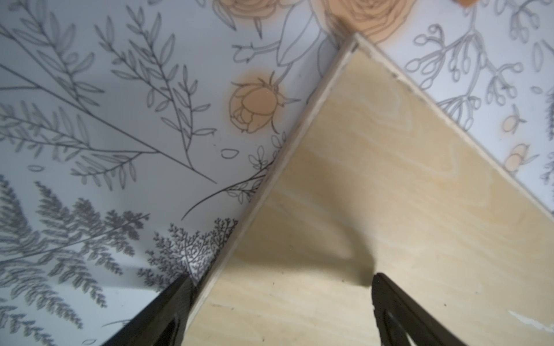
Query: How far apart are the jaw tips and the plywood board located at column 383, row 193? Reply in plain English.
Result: The Euclidean distance from the gripper fingertips to the plywood board located at column 383, row 193 is 6.4 centimetres.
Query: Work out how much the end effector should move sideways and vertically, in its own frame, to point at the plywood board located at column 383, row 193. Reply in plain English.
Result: To line the gripper up with the plywood board located at column 383, row 193 in its own frame, it should move 5.0 centimetres to the right and 3.7 centimetres up.
